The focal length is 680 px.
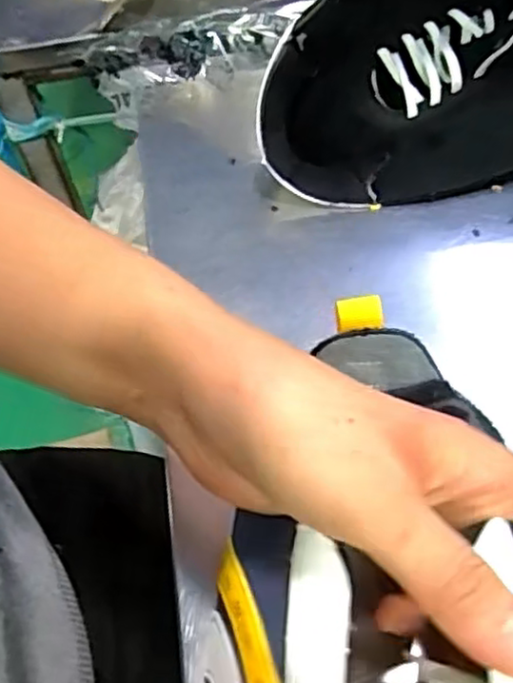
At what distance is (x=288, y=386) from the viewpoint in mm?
196

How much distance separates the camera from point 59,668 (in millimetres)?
323

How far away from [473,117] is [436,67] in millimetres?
44

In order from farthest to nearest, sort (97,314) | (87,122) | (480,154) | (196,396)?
1. (87,122)
2. (480,154)
3. (97,314)
4. (196,396)

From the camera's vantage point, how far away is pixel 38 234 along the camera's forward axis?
0.250 metres

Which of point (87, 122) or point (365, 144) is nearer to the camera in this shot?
point (365, 144)

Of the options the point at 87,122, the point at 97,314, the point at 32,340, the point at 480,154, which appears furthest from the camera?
the point at 87,122

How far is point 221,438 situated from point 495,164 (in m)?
0.302

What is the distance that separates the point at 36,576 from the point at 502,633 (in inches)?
9.75

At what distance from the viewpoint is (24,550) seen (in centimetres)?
35.4

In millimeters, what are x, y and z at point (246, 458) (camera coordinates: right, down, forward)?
(-3, 34, 201)

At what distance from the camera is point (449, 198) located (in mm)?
415

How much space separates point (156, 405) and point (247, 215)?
24.1 centimetres

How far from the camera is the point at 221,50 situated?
53.4 centimetres

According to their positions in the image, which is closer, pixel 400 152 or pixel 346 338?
pixel 346 338

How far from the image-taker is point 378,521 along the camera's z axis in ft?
0.590

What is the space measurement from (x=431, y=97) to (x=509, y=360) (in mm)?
197

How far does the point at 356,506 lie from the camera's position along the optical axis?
18.1 centimetres

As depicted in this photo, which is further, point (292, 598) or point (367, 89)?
point (367, 89)

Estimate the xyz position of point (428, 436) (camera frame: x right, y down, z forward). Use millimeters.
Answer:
(49, 27, 195)

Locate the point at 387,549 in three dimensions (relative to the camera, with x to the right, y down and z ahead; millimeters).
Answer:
(35, 55, 181)

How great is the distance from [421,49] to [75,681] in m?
0.410

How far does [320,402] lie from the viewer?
0.636 ft
